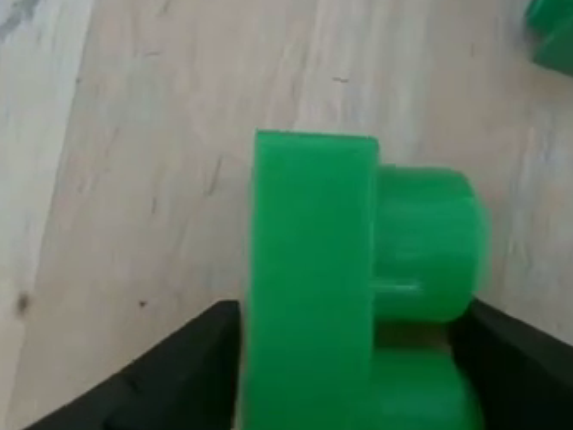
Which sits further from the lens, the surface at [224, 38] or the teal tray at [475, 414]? No teal tray in view, so I can't say.
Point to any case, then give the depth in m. This photo doesn't show any case.
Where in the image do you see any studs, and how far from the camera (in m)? [449, 370], 0.094 metres
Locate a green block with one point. [363, 334]
